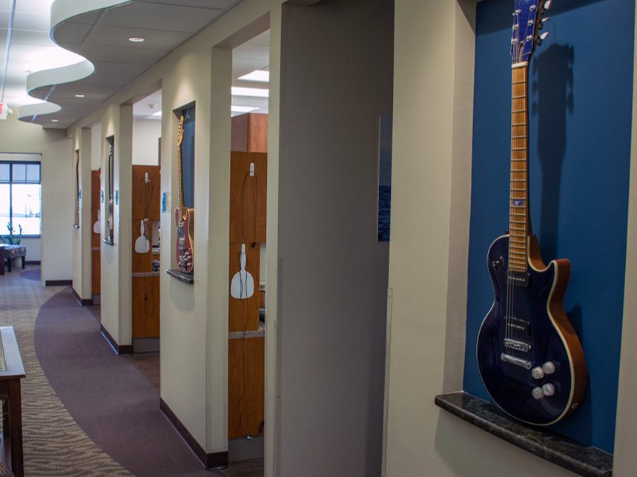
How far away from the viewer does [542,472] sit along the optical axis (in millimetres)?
1880

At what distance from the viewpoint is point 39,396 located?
589cm

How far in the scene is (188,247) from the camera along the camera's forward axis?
4905 mm

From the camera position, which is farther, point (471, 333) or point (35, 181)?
point (35, 181)

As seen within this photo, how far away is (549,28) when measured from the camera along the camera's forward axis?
1.98m

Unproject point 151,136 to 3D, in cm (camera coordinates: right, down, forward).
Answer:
(-305, -186, 1256)

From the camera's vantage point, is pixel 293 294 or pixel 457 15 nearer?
pixel 457 15

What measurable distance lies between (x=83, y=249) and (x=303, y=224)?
7729 mm

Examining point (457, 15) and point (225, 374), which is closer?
point (457, 15)

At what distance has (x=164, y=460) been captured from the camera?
4.57 meters

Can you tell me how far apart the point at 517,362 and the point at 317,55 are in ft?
6.86

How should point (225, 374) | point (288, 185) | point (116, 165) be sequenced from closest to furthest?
point (288, 185) → point (225, 374) → point (116, 165)

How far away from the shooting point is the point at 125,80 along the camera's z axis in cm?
660

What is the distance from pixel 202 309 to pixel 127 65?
2.44 metres

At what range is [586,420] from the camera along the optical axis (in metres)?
1.84

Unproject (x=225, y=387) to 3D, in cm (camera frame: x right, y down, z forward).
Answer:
(-61, 97, 450)

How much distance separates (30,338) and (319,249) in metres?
5.85

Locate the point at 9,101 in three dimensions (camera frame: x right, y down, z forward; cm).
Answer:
(-487, -217, 1079)

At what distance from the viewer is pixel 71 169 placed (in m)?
12.5

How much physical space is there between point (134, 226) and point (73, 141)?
17.3 ft

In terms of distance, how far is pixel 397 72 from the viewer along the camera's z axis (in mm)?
2532

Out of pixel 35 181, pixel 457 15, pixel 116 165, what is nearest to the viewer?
pixel 457 15

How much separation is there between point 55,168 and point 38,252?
479 centimetres
